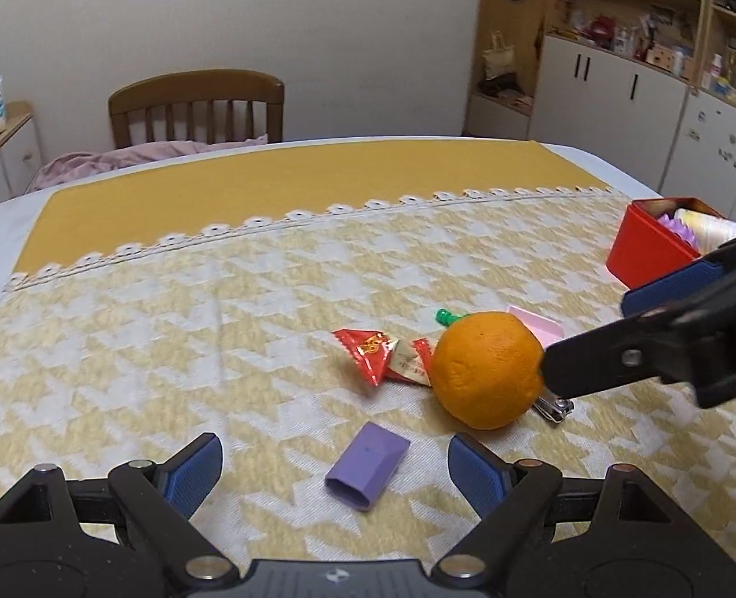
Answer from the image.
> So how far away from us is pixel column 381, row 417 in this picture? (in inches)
7.9 in
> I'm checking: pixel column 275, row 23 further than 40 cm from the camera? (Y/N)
Y
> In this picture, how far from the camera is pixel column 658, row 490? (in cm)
7.5 cm
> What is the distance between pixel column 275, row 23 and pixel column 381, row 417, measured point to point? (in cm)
109.2 cm
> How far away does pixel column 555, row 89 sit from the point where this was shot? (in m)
2.218 m
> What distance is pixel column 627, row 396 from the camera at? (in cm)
22.2 cm
